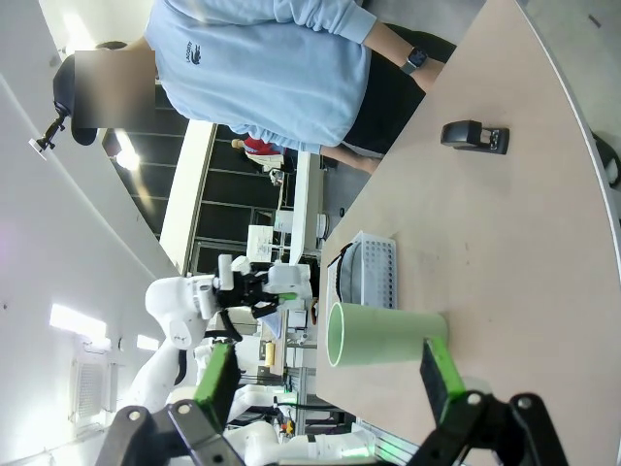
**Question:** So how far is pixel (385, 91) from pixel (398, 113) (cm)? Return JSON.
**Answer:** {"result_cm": 6.4}

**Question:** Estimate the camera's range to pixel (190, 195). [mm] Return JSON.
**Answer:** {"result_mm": 5486}

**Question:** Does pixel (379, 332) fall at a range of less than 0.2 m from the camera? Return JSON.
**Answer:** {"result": false}

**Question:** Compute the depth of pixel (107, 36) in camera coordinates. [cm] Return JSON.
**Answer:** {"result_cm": 280.4}

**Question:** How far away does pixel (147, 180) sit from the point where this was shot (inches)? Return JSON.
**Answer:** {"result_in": 205.7}

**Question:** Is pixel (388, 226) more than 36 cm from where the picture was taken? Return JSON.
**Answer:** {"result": true}

